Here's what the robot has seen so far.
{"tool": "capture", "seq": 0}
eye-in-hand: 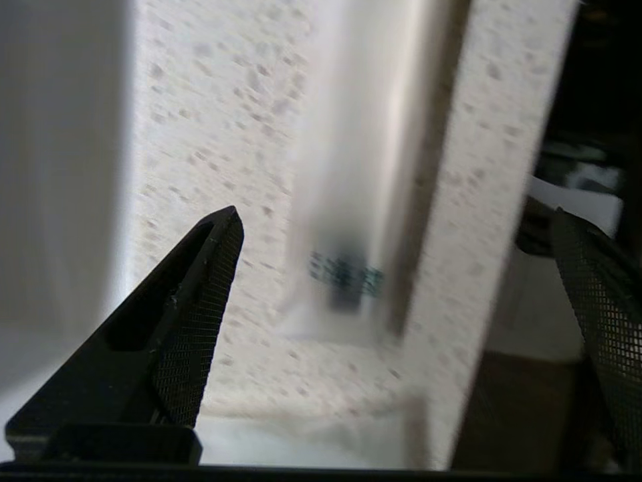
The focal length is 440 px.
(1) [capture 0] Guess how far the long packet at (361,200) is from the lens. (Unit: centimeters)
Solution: 13.5 centimeters
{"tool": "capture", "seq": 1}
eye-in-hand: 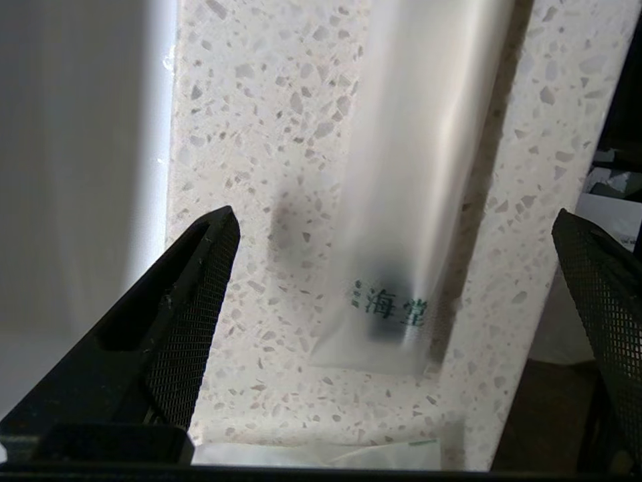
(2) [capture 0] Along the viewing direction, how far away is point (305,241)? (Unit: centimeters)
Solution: 14.2 centimeters
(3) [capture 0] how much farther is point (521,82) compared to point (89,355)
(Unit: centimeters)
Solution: 5.1 centimeters
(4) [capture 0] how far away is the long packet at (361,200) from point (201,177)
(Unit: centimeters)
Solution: 5.2 centimeters
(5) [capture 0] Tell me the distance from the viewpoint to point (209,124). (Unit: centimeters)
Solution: 13.9 centimeters
